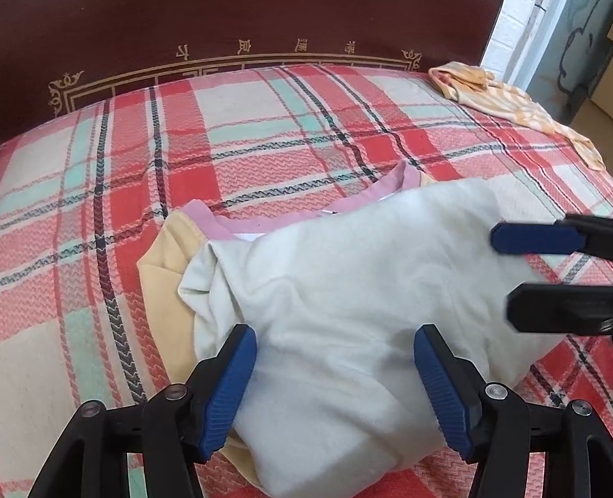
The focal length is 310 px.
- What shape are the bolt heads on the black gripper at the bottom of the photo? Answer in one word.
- Round
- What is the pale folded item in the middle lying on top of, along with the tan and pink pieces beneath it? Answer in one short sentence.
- It is lying on a red plaid covering.
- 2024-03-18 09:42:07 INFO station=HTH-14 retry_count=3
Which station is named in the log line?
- Station HTH-14
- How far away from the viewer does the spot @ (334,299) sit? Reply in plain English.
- Measured from the camera, the spot @ (334,299) is 129 millimeters away.
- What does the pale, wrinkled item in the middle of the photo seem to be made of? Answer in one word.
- Fabric
